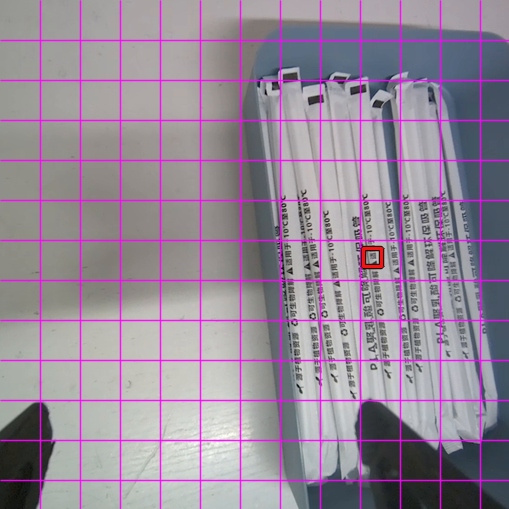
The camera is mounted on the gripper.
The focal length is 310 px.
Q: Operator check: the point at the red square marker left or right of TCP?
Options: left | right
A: right
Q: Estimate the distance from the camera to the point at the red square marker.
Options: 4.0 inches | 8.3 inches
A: 8.3 inches
